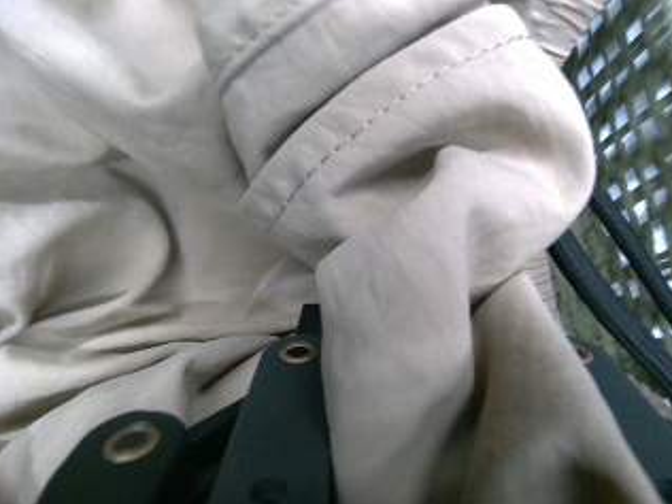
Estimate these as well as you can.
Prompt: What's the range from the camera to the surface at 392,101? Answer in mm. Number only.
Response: 78

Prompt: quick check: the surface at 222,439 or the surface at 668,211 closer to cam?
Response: surface at 222,439

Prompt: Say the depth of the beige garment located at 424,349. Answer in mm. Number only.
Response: 66

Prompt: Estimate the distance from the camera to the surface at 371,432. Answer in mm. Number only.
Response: 63

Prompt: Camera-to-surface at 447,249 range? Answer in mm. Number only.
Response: 69

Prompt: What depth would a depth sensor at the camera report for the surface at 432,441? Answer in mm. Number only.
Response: 64

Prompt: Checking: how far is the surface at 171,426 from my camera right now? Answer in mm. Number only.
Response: 66

